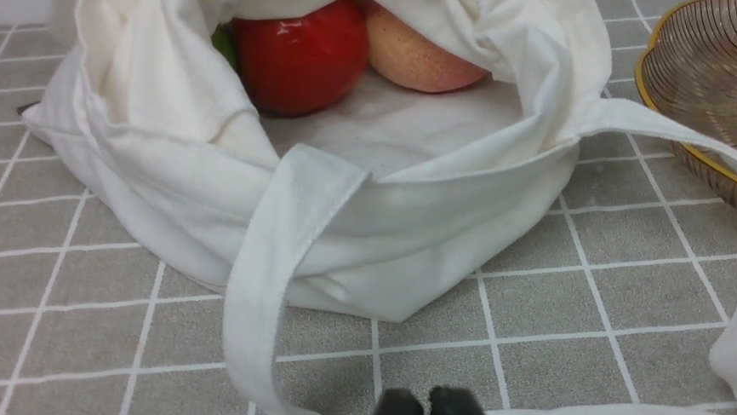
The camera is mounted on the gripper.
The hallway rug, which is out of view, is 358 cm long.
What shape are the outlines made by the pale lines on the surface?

Squares in a grid

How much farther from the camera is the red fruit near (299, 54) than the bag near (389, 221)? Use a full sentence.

In this image, the red fruit near (299, 54) is behind the bag near (389, 221) by roughly 114 mm.

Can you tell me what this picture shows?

An open white cloth bag holding a few fruits sits on a grey surface with white grid lines, with part of a gold-rimmed wire basket at the right.

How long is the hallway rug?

The hallway rug is 358 cm long.

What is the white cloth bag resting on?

A grey checked surface

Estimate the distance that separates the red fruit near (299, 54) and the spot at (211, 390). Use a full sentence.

The distance of the red fruit near (299, 54) from the spot at (211, 390) is about 181 mm.

